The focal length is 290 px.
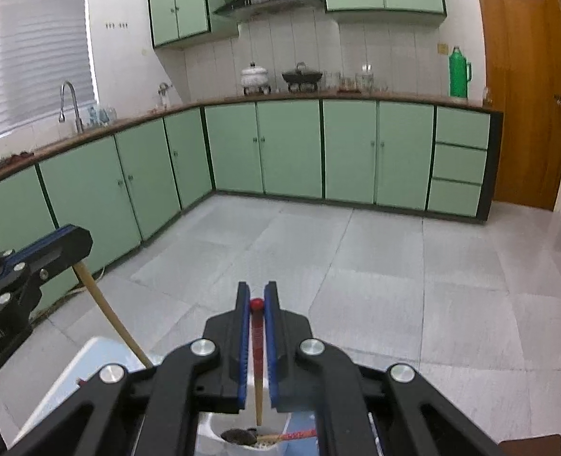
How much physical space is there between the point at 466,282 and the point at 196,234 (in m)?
1.610

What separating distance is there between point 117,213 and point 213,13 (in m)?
1.636

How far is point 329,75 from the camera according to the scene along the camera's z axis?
1747 mm

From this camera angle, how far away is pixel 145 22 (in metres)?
1.877

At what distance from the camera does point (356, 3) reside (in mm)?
1380

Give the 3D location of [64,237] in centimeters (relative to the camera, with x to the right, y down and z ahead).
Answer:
(-11.2, 0.6, 12.2)

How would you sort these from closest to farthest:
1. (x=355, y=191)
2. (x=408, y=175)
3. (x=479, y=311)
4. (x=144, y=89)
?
(x=479, y=311) < (x=408, y=175) < (x=355, y=191) < (x=144, y=89)

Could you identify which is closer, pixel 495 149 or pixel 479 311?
pixel 479 311

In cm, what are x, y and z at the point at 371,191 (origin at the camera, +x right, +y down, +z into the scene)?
(61.7, -24.2, 190.0)

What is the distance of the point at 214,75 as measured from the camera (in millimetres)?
2436

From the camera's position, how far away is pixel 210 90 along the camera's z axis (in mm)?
2532

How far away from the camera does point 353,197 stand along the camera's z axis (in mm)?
1978

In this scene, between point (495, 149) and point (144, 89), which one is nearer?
point (495, 149)

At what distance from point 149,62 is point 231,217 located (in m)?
1.587

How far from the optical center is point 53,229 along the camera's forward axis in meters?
1.126

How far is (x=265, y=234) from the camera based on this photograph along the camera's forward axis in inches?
70.52

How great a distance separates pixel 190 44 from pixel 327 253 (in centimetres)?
220.6

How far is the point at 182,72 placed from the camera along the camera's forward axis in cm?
245.2

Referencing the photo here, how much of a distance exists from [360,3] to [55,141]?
7.123 ft

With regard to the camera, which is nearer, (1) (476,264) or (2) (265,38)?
(1) (476,264)

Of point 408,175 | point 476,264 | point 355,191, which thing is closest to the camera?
point 476,264

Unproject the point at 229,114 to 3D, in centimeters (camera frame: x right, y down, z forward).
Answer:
(-37.0, -84.1, 201.4)

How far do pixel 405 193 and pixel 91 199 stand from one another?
190.0 cm
